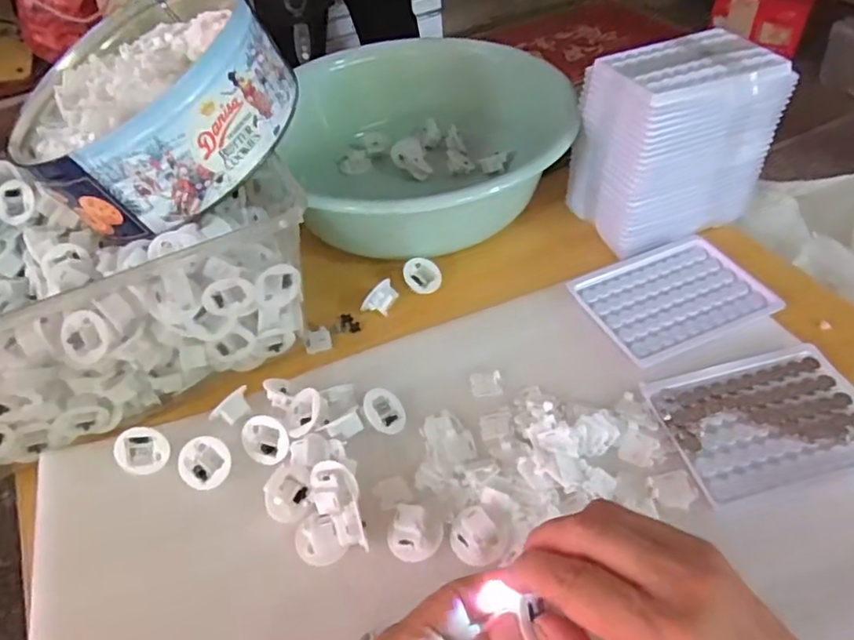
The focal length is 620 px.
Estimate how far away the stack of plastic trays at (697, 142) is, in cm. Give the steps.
Edges: (581, 95), (792, 95)
Physical span ≈ 17.8 cm
Span in pixels = 792 − 581 = 211 px
Depth = focal length × physical span ÷ span in pixels = 620 × 17.8 ÷ 211 = 52.3 cm
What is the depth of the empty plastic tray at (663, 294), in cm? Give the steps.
Edges: (567, 285), (784, 306)
Physical span ≈ 16.9 cm
Span in pixels = √((784 − 567)² + (306 − 285)²) = 218 px
Depth = focal length × physical span ÷ span in pixels = 620 × 16.9 ÷ 218 = 48.1 cm
